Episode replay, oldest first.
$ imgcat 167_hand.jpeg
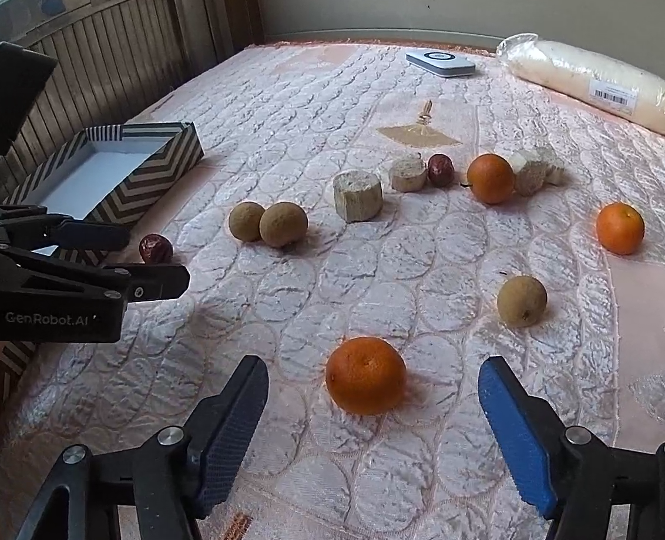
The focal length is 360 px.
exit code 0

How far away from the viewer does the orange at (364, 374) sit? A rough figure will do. 130 mm.
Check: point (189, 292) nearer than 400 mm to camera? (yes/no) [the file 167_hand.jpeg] Yes.
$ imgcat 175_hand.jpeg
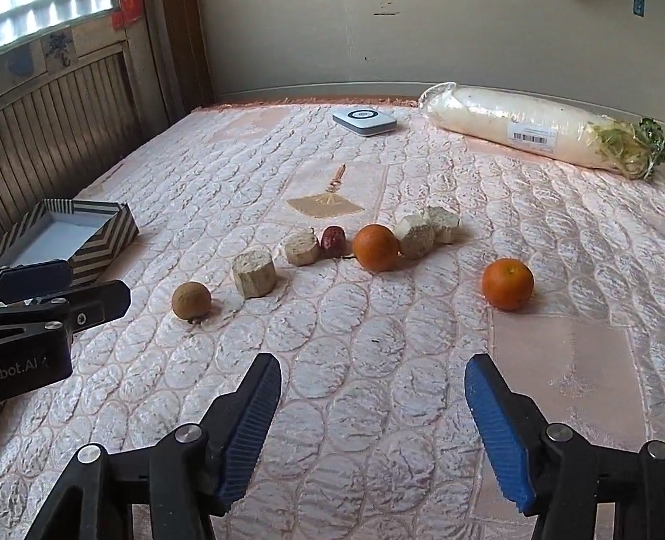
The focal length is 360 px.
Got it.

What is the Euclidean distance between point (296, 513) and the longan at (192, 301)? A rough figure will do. 146 mm.
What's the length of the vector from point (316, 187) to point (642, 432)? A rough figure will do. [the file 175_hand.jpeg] 341 mm.
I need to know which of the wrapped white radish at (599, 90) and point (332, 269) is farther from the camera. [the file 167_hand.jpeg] The wrapped white radish at (599, 90).
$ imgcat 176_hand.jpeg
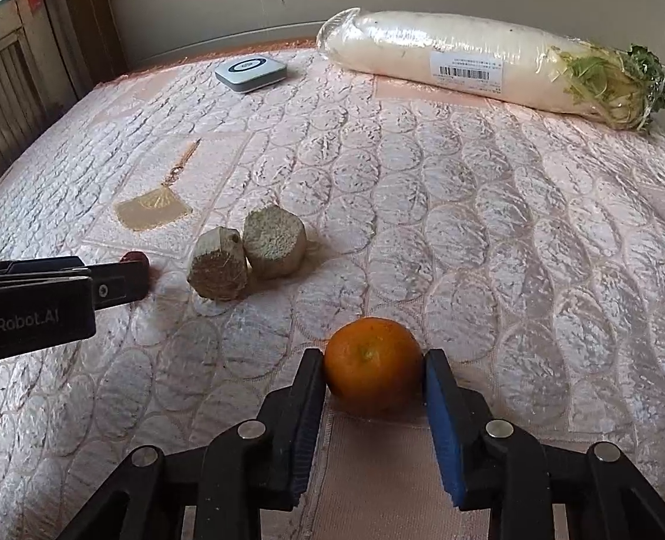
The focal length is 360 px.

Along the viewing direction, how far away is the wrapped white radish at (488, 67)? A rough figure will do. 227 mm.
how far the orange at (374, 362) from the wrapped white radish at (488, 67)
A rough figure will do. 243 mm.
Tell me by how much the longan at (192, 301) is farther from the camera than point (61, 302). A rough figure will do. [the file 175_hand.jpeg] 112 mm.
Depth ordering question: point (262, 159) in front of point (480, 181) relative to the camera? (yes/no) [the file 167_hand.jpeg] No.
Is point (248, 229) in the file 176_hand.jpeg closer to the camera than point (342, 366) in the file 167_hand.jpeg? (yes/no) No.
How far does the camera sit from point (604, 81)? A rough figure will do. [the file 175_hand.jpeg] 537 mm.
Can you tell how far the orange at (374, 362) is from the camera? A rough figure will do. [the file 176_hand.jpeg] 108 mm.
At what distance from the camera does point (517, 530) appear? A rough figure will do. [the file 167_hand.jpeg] 97 mm.
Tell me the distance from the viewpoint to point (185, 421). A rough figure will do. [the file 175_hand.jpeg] 181 mm.
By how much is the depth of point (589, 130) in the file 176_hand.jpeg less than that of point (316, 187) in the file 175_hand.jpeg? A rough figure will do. 139 mm.
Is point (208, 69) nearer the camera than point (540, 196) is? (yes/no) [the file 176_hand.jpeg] No.
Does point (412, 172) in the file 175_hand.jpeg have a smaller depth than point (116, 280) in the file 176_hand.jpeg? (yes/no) No.
